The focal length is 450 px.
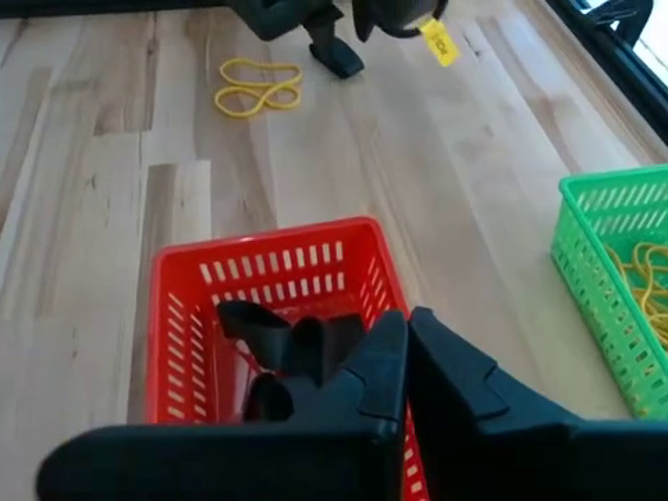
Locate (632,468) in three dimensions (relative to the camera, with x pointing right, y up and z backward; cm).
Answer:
(2.3, -1.7, -3.3)

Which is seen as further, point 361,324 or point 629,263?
point 629,263

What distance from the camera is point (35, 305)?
0.904 ft

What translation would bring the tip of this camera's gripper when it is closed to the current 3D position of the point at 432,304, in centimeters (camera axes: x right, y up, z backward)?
(4.1, -1.4, -16.3)

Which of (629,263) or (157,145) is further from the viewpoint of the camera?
(157,145)

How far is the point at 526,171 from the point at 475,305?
128 mm

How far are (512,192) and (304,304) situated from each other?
173mm

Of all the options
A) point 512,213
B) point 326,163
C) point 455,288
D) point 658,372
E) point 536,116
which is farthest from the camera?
point 536,116

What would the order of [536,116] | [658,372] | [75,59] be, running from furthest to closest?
[75,59] > [536,116] > [658,372]

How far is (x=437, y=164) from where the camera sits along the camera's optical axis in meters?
0.34

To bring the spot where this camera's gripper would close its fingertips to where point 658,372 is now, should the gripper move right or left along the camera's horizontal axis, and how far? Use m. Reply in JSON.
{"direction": "right", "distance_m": 0.132}

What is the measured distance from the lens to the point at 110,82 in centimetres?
39.5

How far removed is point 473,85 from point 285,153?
0.18m

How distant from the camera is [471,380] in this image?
0.07m

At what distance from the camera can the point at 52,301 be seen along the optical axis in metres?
0.28

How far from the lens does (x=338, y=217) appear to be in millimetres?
310

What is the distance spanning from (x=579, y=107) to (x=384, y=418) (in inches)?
15.99

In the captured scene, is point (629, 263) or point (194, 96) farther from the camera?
point (194, 96)

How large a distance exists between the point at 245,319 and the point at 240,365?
0.097ft

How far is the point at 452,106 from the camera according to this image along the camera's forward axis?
37.7 centimetres

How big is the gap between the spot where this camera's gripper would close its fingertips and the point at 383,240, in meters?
0.12

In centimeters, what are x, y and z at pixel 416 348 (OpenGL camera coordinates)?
(1.6, -1.8, -8.4)

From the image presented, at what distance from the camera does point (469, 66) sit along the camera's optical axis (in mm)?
409

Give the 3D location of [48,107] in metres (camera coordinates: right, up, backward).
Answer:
(-0.228, 0.114, -0.377)

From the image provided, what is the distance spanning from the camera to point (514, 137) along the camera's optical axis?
355 mm

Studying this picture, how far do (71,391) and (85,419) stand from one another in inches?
0.73

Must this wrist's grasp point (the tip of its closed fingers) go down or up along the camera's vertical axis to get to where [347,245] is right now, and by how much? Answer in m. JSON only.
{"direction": "up", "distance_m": 0.021}
